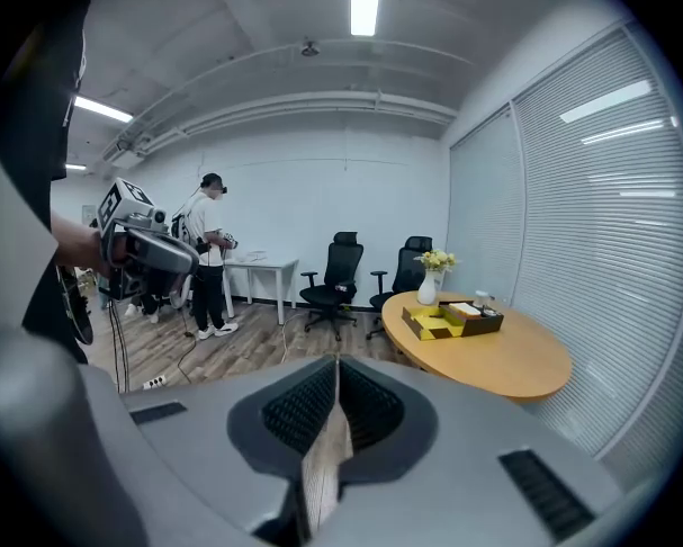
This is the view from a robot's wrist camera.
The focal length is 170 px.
- What is the distance between the camera and the point at (214,251), in meters? Answer in a sentence.
- It's about 1.4 m away.
- Please report how much more distance separates the camera from the point at (410,161) than from the point at (395,361). Use meters. Tell me briefly.
- 0.5 m more distance.
- Let me know the depth of the point at (335,139). Use meters. Answer in a sentence.
- I'd estimate 2.0 m.
- How far off is the point at (477,191) from whoever took this picture, in meters? Tell me briefly.
- About 1.3 m from the camera.
